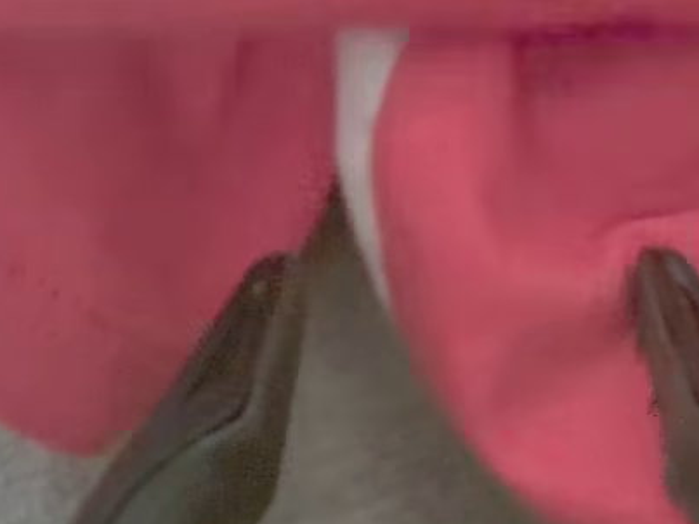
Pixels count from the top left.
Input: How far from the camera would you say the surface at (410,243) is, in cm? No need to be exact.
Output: 9 cm
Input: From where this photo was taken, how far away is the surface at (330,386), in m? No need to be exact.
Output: 0.13 m
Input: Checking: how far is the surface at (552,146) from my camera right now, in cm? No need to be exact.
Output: 11 cm
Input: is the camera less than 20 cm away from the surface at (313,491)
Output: yes
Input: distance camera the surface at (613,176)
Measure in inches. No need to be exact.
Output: 4 in
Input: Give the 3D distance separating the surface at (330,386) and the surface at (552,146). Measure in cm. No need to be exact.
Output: 5 cm
